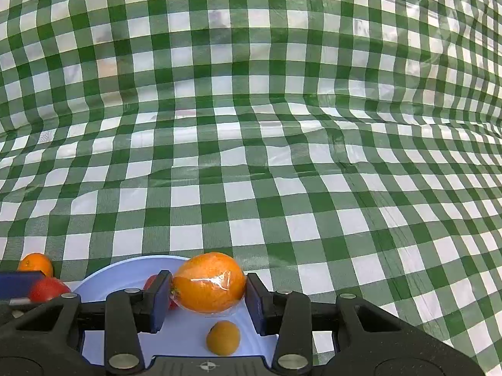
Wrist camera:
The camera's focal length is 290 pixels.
Since the orange @ 210,282 won't move, the green checked cloth @ 310,118 must go to the left in the image to meet it.
The plate @ 184,330 lies, in relation to the green checked cloth @ 310,118, on the left side of it in the image.
Pushing the orange @ 210,282 to the green checked cloth @ 310,118 moves it, in depth from the camera, farther
Considering only the image's vertical axis, the way the green checked cloth @ 310,118 lies from the plate @ 184,330 is up.
Pushing the green checked cloth @ 310,118 to the plate @ 184,330 moves it, in depth from the camera, closer
The green checked cloth @ 310,118 is the target; the vertical direction the orange @ 210,282 needs to travel in the image is up.
